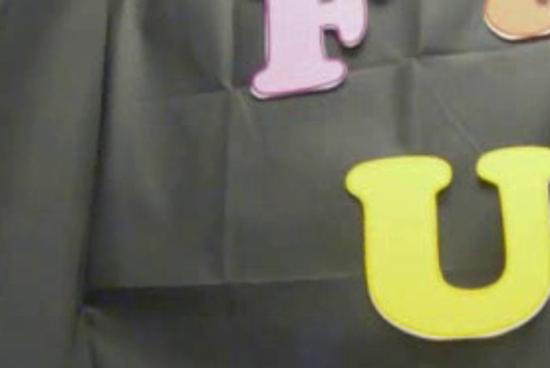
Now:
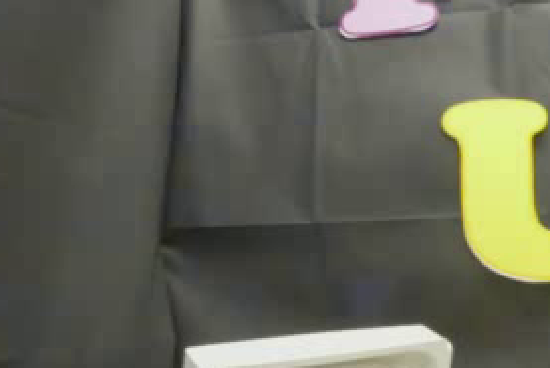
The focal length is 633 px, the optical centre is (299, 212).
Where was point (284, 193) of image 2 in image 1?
[198, 253]
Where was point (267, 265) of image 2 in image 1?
[182, 323]
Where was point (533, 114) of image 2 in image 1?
[436, 170]
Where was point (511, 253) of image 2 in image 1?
[416, 311]
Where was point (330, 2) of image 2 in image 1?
[244, 62]
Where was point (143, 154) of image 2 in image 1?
[68, 215]
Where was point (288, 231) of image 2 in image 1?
[202, 290]
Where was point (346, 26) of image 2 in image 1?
[257, 86]
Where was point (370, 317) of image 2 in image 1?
out of view
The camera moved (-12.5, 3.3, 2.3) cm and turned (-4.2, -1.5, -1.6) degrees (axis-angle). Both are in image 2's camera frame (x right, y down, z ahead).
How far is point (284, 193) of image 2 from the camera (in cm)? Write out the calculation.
Match in image 1: (198, 253)
Lens distortion: too large to triangulate
Estimated depth ~ 109.8 cm
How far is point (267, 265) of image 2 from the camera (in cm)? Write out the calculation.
Match in image 1: (182, 323)
Lens distortion: too large to triangulate
Estimated depth ~ 108.0 cm
